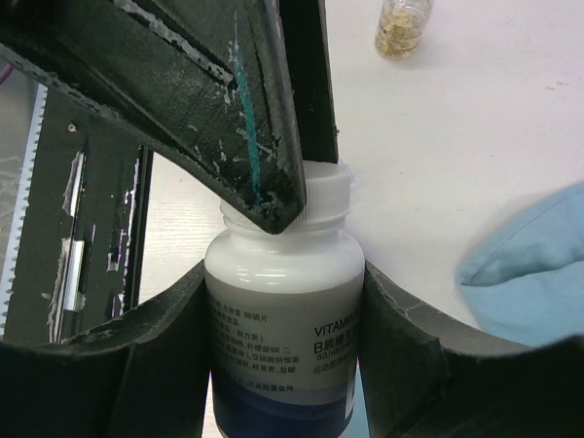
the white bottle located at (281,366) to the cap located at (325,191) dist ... 0.05 metres
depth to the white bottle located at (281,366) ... 0.10 metres
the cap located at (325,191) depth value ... 0.10 metres
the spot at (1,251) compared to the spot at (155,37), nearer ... The spot at (155,37)
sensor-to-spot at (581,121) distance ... 0.41 metres
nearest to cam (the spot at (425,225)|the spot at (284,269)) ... The spot at (284,269)
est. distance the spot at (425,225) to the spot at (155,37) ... 0.35 metres
